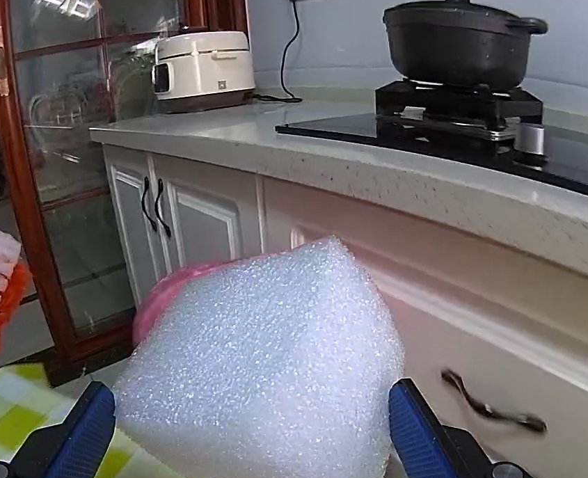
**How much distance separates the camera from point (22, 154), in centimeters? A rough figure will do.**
108

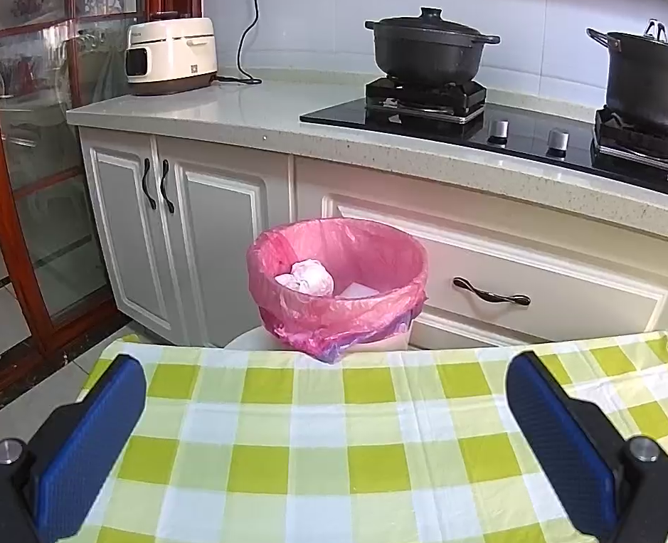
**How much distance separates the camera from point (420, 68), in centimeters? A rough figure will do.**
76

